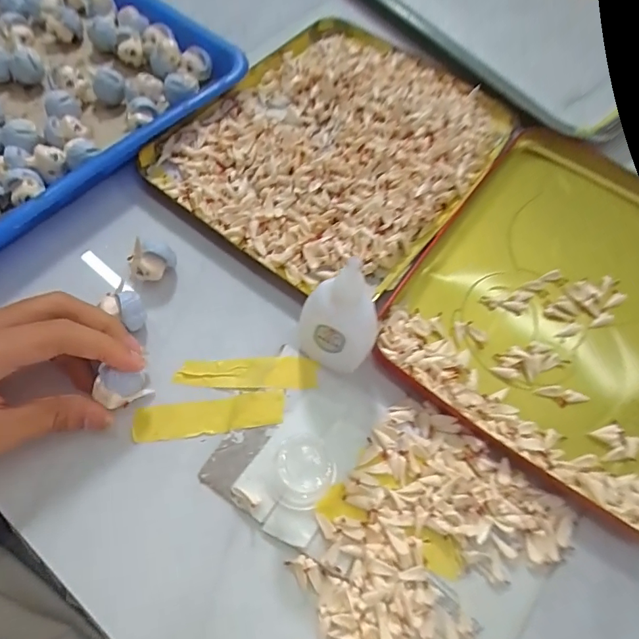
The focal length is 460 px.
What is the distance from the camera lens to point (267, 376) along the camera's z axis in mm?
271

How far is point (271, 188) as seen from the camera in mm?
325

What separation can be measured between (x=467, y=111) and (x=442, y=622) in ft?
1.172

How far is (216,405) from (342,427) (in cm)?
7.2

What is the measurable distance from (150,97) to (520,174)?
28.6 cm

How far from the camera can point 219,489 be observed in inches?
9.60

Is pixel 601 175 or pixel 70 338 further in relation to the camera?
pixel 601 175

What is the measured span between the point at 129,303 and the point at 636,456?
30.5 cm

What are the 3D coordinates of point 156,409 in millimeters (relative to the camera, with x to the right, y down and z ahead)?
(-92, 51, 258)

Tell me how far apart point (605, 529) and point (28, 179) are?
1.308ft

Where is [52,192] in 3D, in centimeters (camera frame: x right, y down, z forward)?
(-17.0, -8.1, 29.3)

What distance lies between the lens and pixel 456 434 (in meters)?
0.265

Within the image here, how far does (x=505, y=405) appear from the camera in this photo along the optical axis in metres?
0.270

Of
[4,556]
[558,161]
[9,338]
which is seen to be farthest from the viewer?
[558,161]

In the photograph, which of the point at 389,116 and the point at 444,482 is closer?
the point at 444,482

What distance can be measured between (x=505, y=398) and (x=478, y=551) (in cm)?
8.6

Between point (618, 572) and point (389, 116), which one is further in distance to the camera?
point (389, 116)

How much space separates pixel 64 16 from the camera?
0.397 metres

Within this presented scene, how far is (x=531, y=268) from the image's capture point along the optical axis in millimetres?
330

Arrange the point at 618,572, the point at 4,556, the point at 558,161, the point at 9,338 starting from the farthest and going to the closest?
the point at 558,161 → the point at 4,556 → the point at 618,572 → the point at 9,338

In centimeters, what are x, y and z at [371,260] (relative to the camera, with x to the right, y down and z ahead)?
(3.4, -4.0, 30.5)

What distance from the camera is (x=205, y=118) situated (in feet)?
1.151

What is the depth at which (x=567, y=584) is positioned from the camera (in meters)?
0.234
